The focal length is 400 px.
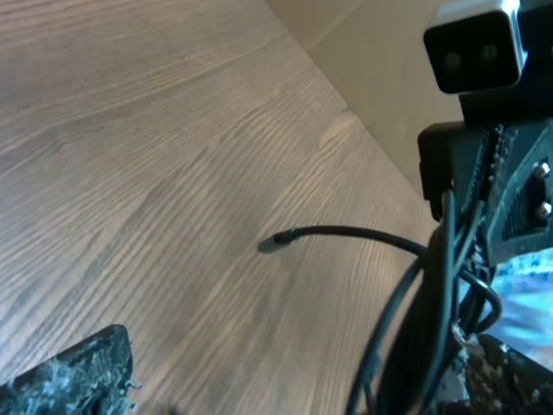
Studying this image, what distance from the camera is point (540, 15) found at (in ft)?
0.561

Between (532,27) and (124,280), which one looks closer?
(532,27)

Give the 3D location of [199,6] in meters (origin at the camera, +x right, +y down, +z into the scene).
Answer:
(-0.128, -0.336, 0.675)

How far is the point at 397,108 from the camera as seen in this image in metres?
0.900

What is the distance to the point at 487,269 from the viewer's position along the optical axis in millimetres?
164

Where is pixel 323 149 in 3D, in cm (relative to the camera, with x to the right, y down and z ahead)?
(8.8, -10.9, 74.3)

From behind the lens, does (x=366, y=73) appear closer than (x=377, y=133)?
Yes

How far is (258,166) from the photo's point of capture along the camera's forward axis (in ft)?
1.906

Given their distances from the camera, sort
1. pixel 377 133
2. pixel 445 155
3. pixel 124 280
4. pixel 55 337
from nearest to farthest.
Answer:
1. pixel 445 155
2. pixel 55 337
3. pixel 124 280
4. pixel 377 133

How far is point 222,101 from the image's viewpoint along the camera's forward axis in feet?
1.956

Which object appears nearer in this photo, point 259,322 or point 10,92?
point 10,92

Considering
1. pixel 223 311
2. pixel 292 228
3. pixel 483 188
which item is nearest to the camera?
pixel 483 188

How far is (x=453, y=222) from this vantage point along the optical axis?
0.153 metres

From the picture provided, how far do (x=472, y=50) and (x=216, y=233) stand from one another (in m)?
0.341

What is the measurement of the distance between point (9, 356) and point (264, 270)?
0.269m

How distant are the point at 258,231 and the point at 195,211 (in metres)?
0.091

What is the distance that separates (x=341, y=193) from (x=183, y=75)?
1.080 feet

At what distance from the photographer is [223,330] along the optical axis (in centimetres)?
41.2

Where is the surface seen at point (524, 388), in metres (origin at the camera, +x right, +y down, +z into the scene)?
(0.045, 0.033, 0.068)

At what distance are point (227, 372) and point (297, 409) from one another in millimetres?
97

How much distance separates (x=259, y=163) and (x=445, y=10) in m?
0.406

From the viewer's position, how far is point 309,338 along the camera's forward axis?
0.489 m

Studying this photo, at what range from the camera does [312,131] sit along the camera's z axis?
74.3 cm
